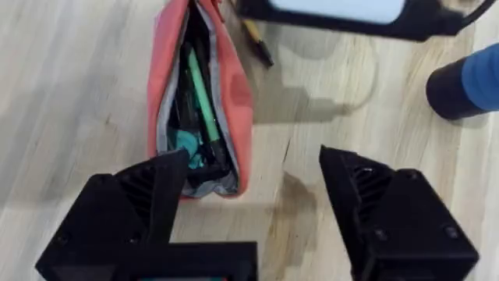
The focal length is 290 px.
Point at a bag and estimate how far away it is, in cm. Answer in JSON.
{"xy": [195, 62], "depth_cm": 30.8}
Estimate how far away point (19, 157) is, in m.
0.308
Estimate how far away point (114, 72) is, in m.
0.333
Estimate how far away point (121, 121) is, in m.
0.327
